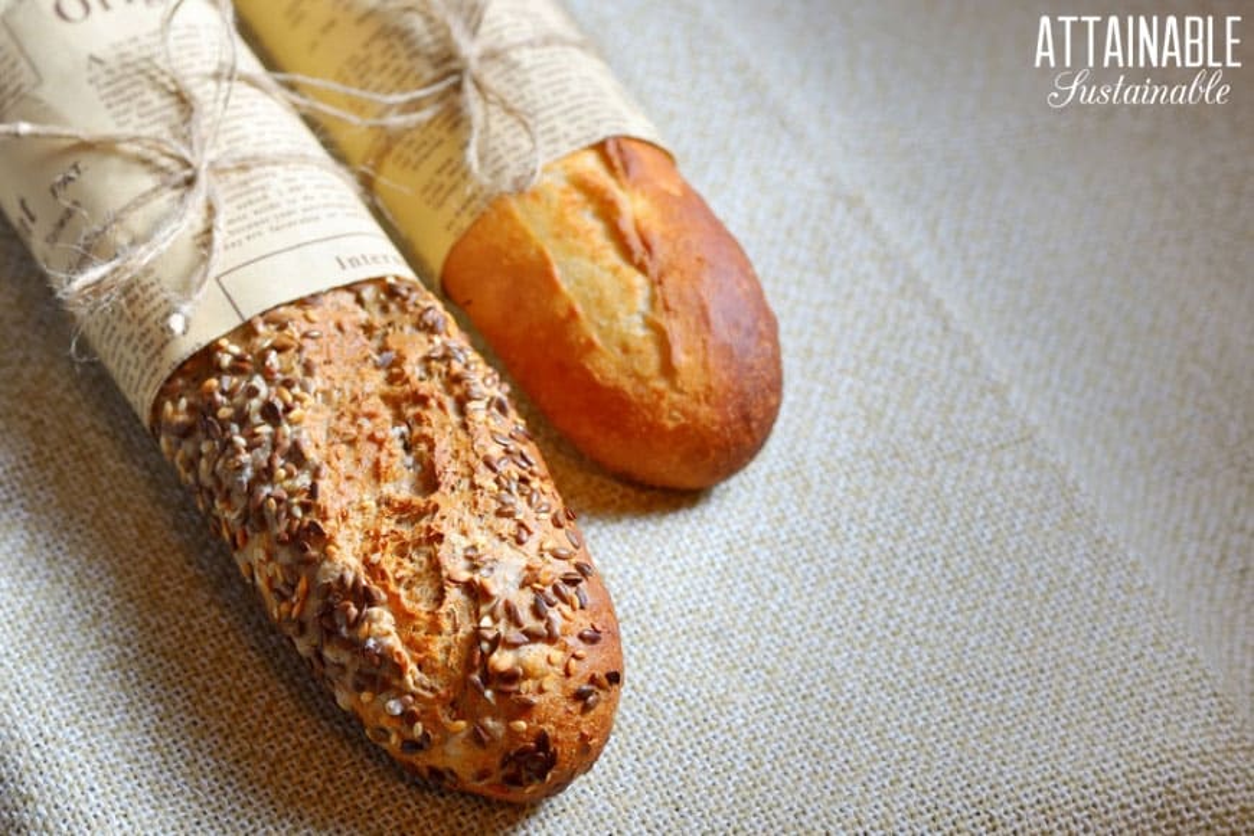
Width-wise, the golden crusty loaf at (405, 535) comes in at 7.5 cm.
